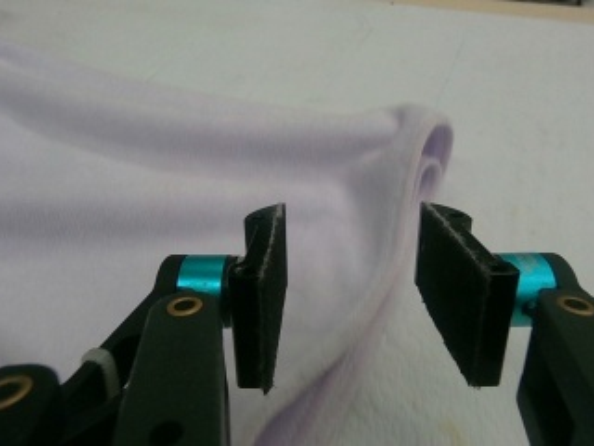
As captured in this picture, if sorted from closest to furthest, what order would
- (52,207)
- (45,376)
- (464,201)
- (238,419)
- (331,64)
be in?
(45,376)
(238,419)
(464,201)
(52,207)
(331,64)

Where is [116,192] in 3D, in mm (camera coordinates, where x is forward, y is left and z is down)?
(226, 100, -17)

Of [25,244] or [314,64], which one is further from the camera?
[314,64]

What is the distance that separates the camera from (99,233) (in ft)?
0.682

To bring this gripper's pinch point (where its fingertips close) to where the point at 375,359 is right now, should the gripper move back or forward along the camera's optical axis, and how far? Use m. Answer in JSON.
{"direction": "forward", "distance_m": 0.037}

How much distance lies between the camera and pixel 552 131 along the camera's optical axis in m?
0.217

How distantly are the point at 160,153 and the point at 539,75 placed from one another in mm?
241

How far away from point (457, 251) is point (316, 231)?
0.115m

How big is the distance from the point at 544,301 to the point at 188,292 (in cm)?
6.1

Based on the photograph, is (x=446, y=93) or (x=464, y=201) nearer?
(x=464, y=201)

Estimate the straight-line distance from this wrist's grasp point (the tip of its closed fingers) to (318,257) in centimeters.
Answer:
7.1

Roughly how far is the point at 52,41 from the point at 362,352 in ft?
1.258

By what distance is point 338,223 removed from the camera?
0.192 metres

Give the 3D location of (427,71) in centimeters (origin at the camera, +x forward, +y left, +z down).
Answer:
(26.7, -8.8, -10.2)

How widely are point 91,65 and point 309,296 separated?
0.278 meters

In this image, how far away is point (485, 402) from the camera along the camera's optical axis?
13.5 centimetres

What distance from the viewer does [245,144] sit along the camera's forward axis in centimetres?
22.7

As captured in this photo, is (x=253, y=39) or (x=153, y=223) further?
(x=253, y=39)

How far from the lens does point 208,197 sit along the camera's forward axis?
0.704ft

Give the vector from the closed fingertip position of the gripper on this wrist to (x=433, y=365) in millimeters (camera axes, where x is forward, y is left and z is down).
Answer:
(33, -37, 45)

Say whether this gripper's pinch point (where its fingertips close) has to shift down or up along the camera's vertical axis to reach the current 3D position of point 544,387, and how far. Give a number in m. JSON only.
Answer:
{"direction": "down", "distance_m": 0.020}

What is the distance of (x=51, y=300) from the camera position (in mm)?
185

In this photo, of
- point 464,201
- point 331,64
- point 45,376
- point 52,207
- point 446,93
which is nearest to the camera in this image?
point 45,376

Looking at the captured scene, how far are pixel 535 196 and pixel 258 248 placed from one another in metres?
0.163

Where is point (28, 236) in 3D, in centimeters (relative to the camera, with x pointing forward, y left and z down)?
(21.2, 13.9, 0.7)

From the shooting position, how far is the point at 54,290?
18.8cm

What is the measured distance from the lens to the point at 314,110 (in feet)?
0.830
